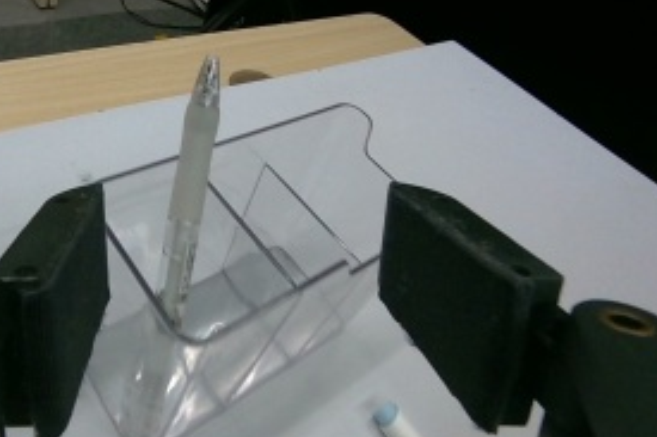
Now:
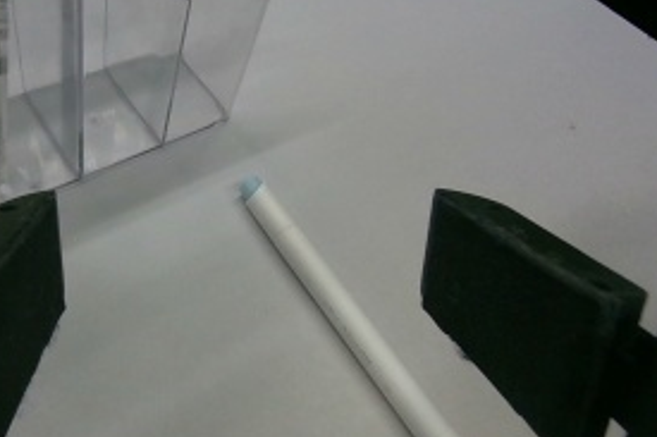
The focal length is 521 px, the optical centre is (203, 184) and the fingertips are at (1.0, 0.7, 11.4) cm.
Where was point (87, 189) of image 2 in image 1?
[231, 419]
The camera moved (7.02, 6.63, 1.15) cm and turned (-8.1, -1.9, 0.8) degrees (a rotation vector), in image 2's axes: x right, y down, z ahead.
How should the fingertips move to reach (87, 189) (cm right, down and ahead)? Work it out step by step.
Same point in image 1: (231, 419)
Lens distortion: small
Corrected for the turn = (231, 419) rotated by (8.1, 1.9, -0.8) degrees = (249, 335)
Parallax in x = 249 - 87 = 162 px
Pixels from centre = 249 - 203 = 46 px
Depth = (focal length * move right - pixels from centre * move ahead) / parallax = (521 * 7.02 - 46 * 1.15) / 162 = (3657.42 - 52.9) / 162 = 3604.52 / 162 = 22.3 cm
Right of the camera = (x - centre x) * depth / focal length = (87 - 203) * 22.3 / 521 = -5.0 cm
Down from the camera = (y - centre y) * depth / focal length = (189 - 184) * 22.3 / 521 = 0.2 cm
From the fingertips = (right, down, depth) - fingertips = (-5.0, 0.2, 22.3) - (1.0, 0.7, 11.4) = (-6.0, -0.5, 10.9) cm
Is that point where the fingertips would close? no
